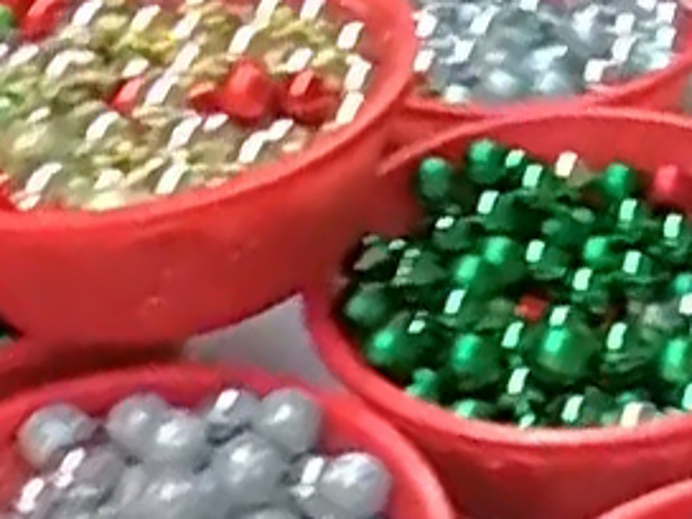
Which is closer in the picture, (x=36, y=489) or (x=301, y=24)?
(x=36, y=489)

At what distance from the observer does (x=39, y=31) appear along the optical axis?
1.113 m

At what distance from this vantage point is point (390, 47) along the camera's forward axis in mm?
1064

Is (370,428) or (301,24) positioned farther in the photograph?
(301,24)

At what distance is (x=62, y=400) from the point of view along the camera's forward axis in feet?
3.130

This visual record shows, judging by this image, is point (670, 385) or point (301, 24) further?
point (301, 24)

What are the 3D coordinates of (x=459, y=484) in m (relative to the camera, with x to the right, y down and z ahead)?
(0.073, 0.144, 0.983)

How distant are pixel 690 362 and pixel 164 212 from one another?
1.101 feet

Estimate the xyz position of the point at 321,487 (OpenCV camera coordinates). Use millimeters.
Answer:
(-13, 132, 896)

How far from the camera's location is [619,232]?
1.106m

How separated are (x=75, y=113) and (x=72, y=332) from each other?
14.4 centimetres

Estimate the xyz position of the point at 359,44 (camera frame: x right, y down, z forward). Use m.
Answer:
(0.010, -0.147, 1.048)

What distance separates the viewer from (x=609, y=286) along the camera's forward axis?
3.620 ft

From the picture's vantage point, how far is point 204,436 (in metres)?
0.926

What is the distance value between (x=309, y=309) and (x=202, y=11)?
24.9cm

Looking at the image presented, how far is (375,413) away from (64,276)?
202mm

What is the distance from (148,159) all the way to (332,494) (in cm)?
22.8

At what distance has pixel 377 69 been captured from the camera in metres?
1.044

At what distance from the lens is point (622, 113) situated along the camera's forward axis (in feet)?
3.768

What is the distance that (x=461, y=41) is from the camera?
1.272m

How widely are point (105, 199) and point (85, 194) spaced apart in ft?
0.056
